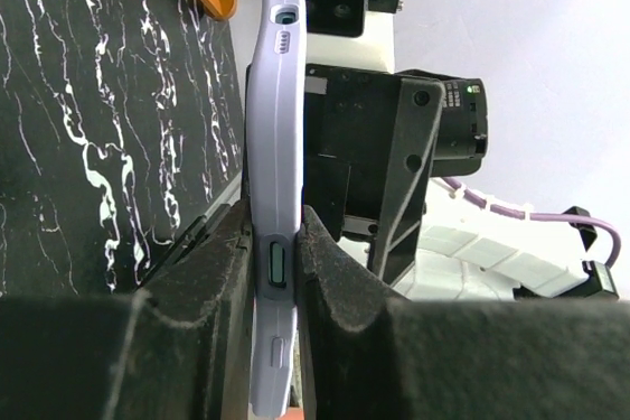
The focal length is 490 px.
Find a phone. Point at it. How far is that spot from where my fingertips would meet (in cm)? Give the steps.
Where the fingertips would meet: pixel (274, 214), depth ≈ 14.9 cm
Phone: pixel (275, 73), depth ≈ 10.3 cm
Forward = object depth − fingertip depth = 10.3 − 14.9 = -4.6 cm
Right of the fingertips ≈ 0.1 cm
Down from the fingertips ≈ -3.5 cm
Distance = √(forward² + right² + down²) = √((-4.6)² + 0.1² + (-3.5)²) = 5.8 cm
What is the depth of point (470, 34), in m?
0.661
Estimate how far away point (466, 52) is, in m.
0.670
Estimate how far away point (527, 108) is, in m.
0.677
